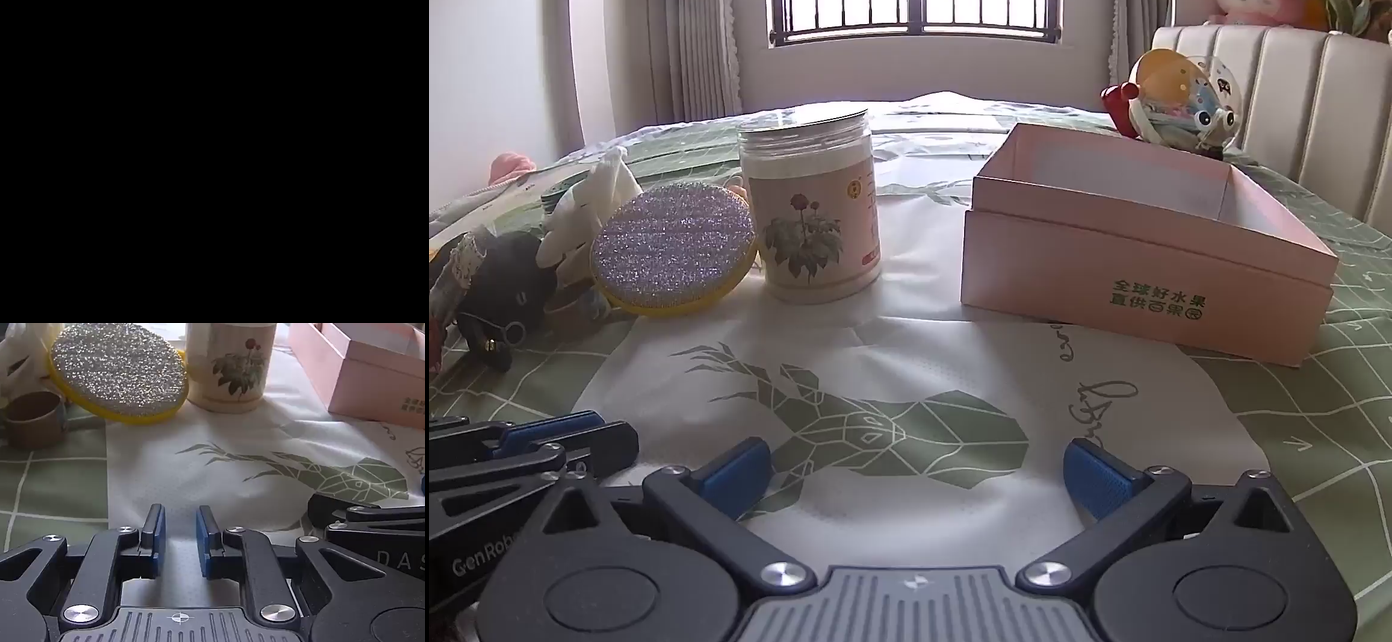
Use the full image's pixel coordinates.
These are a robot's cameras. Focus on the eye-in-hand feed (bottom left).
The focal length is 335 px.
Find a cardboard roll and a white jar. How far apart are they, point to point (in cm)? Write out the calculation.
Cardboard roll: pixel (35, 420), depth ~ 19.1 cm
White jar: pixel (231, 342), depth ~ 23.8 cm
Offset across the image ~ 14.0 cm
Depth offset = 23.8 - 19.1 = 4.7 cm
Distance = sqrt(offset across the image**2 + depth offset**2) = sqrt(14.0**2 + 4.7**2) = 14.8 cm
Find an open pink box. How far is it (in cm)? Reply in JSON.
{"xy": [388, 364], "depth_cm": 24.2}
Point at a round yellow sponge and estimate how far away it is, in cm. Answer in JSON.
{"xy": [118, 371], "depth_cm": 23.1}
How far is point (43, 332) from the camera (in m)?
0.233
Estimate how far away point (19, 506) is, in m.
0.155
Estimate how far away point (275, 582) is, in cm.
7.2
